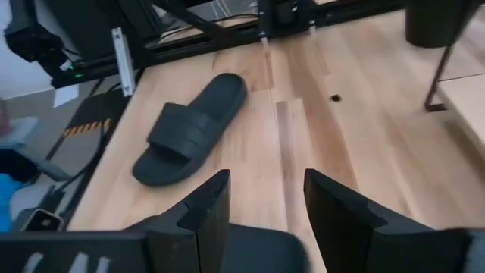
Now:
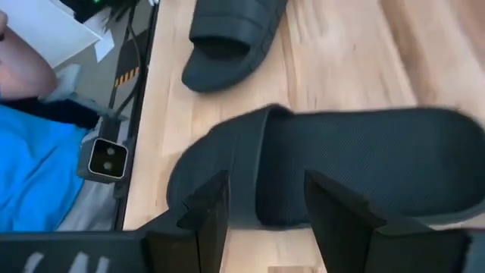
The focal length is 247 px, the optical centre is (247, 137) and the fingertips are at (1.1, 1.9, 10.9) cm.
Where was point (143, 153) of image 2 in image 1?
[77, 225]
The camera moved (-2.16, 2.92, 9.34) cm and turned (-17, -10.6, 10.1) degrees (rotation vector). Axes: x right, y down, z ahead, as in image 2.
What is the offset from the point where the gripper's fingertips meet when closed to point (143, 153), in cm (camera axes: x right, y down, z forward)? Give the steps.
In image 1: (77, 225)
Lens distortion: small, but the point shifts too little to triangulate reliably
Estimated depth ≈ 31.1 cm
Right of the camera = (x - centre x) · depth / focal length = (143 - 247) · 31.1 / 247 = -13.1 cm
Down from the camera = (y - centre y) · depth / focal length = (153 - 137) · 31.1 / 247 = 2.0 cm
From the fingertips = (right, down, depth) - fingertips = (-13.1, 2.0, 31.1) - (1.1, 1.9, 10.9) = (-14.2, 0.1, 20.2) cm
Between the fingers? no
